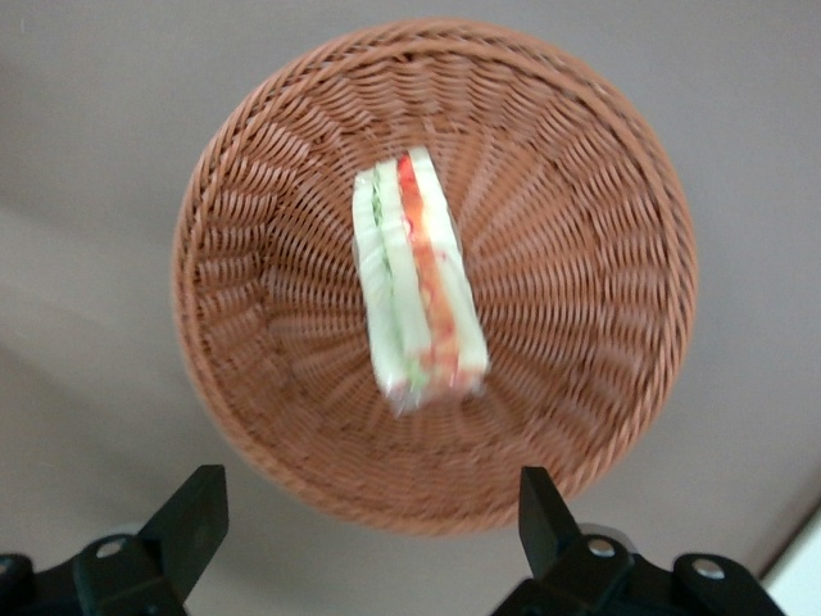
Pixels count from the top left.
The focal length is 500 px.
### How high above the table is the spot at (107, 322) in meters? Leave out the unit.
0.000

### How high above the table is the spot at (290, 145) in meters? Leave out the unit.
0.029

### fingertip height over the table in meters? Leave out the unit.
0.181

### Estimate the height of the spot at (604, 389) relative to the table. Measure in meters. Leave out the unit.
0.034

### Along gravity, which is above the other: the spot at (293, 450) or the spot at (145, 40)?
spot at (293, 450)

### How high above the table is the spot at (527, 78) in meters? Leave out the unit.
0.047

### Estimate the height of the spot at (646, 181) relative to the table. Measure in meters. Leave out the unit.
0.051

